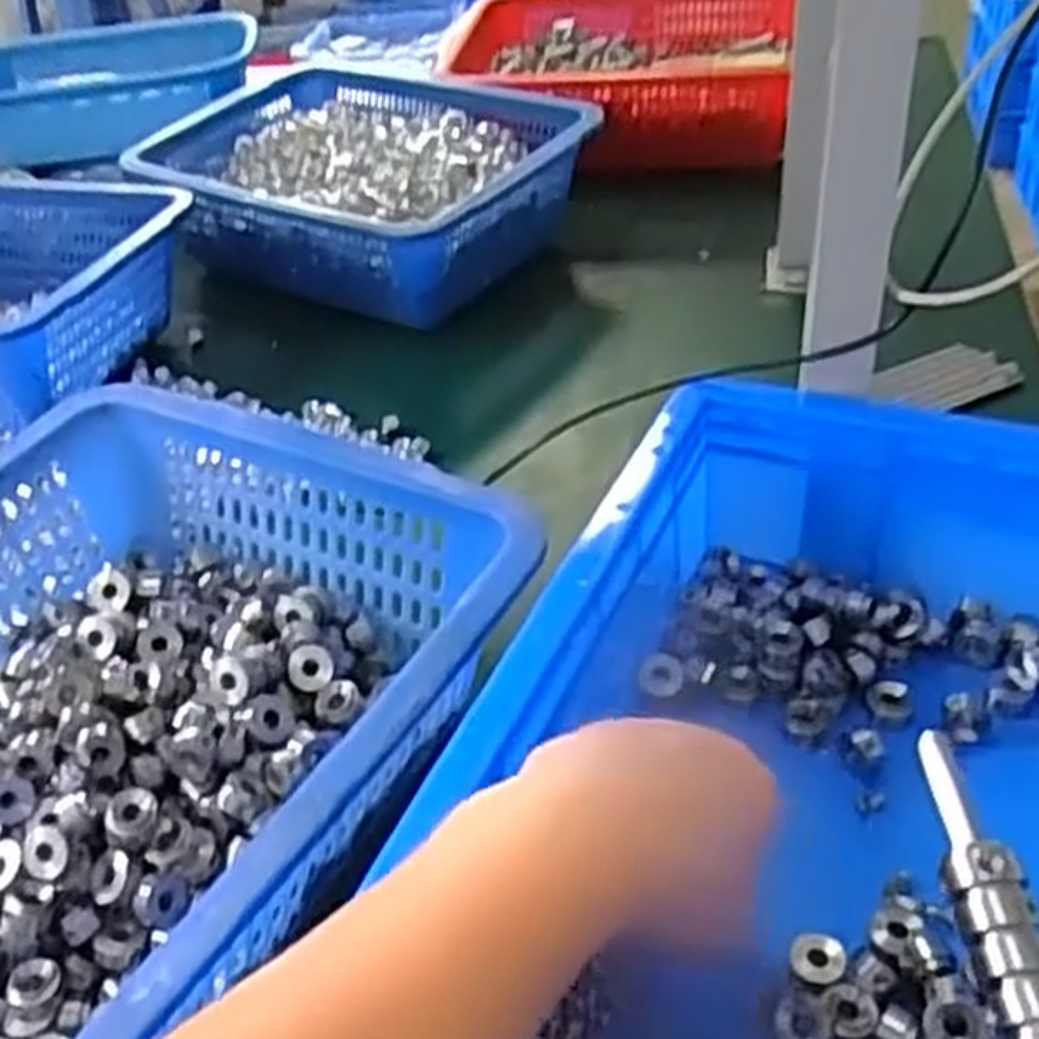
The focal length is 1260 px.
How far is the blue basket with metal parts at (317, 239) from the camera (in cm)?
95.7
